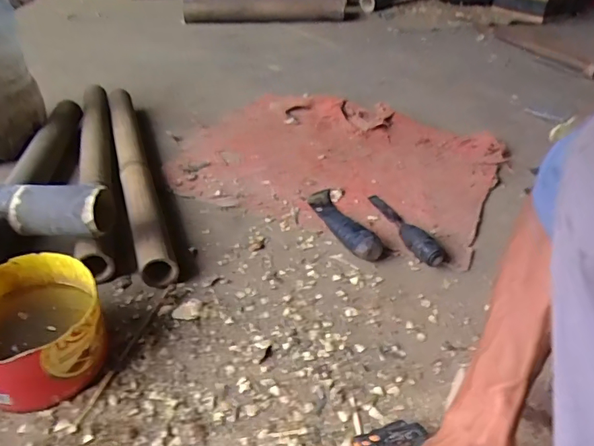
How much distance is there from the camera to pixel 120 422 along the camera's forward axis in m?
0.524

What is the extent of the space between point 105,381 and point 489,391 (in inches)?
16.52

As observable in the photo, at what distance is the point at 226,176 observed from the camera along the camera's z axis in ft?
2.949

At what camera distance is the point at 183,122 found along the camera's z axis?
3.562 ft

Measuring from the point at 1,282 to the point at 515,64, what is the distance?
1303 millimetres

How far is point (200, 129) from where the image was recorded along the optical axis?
1071 mm

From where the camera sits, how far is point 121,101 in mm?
1091

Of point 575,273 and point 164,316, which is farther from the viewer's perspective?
point 164,316

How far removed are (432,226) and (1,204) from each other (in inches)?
24.36

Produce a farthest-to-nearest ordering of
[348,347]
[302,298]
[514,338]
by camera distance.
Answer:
[302,298] → [348,347] → [514,338]

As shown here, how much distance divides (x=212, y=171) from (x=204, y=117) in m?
0.277

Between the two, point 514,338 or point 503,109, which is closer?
point 514,338

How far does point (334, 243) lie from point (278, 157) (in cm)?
26.4

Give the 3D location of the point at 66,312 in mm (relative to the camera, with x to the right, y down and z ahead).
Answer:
(-299, 116, 633)

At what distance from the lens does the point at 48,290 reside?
60.9 cm

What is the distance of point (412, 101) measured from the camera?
1.202 m

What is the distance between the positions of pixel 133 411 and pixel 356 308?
301mm

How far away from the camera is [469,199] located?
844mm

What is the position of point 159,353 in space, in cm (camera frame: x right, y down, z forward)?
(-16.8, 15.8, 59.5)

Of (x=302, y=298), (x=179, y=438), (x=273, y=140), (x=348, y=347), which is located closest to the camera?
(x=179, y=438)

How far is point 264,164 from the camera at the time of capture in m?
0.934

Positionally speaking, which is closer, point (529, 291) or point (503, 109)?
point (529, 291)

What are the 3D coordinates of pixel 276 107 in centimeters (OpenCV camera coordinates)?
(-4.7, -26.3, 111.2)
